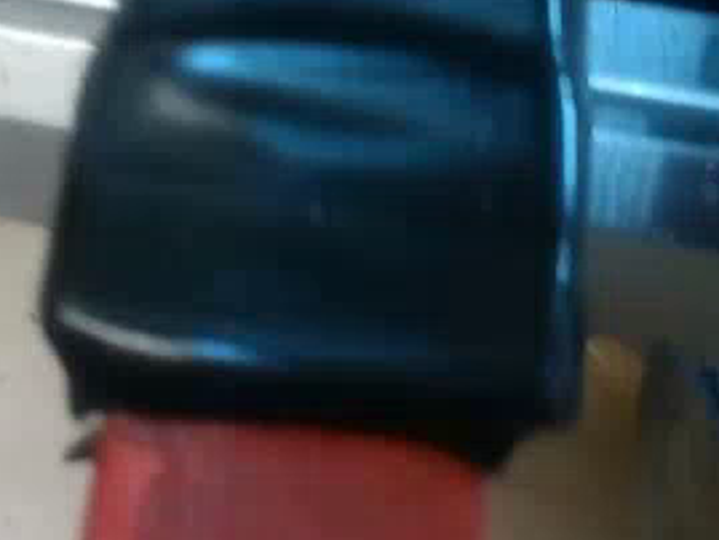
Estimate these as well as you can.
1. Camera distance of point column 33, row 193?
roughly 21.2cm
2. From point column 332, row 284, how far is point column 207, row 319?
roughly 0.7cm
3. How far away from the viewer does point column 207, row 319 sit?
roughly 8.2cm
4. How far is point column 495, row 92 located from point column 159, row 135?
roughly 1.8cm
